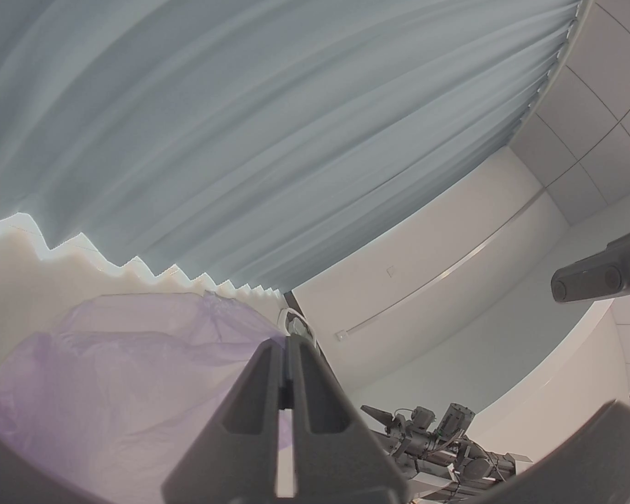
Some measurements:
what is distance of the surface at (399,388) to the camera 1792 millimetres
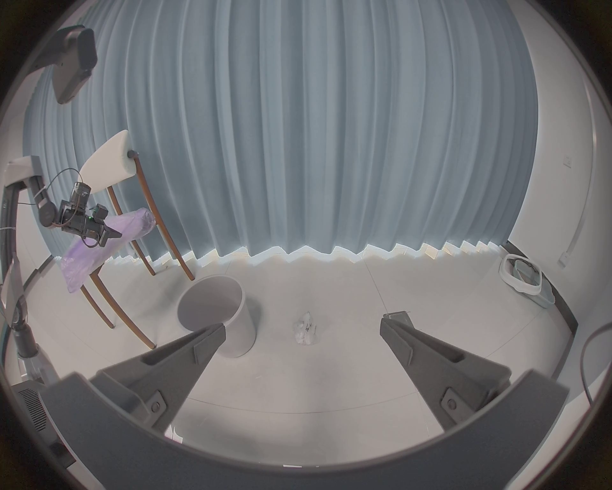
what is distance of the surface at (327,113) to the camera 522 millimetres
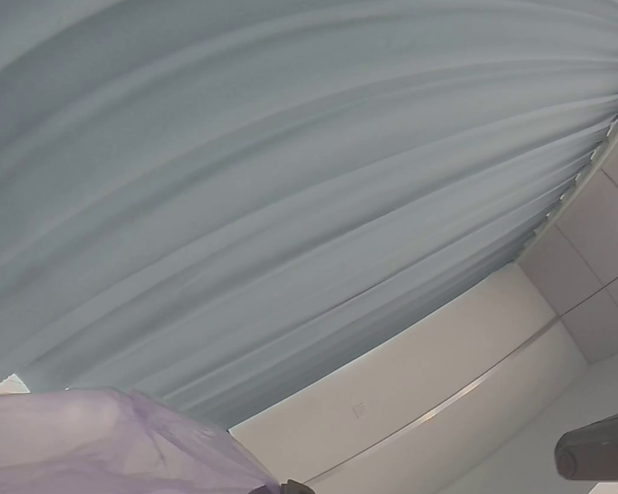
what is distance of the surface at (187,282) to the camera 639 millimetres
